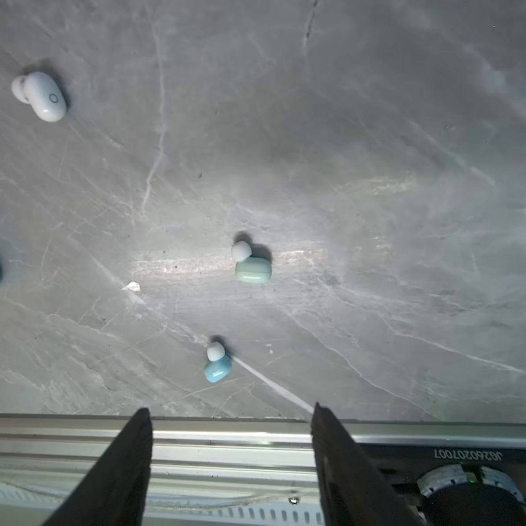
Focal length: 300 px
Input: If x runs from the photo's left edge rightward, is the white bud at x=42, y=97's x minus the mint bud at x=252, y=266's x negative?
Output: yes
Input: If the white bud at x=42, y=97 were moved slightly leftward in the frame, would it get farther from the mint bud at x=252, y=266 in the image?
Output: yes
